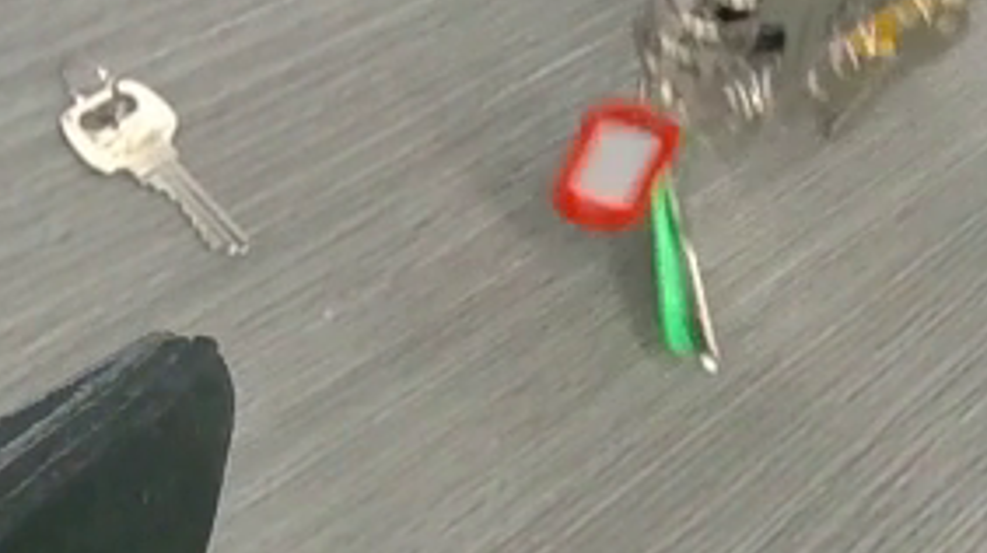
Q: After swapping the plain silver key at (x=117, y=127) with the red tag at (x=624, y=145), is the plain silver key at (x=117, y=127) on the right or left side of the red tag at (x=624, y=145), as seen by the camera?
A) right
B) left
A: A
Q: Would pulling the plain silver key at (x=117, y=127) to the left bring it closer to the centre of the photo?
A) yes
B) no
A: B
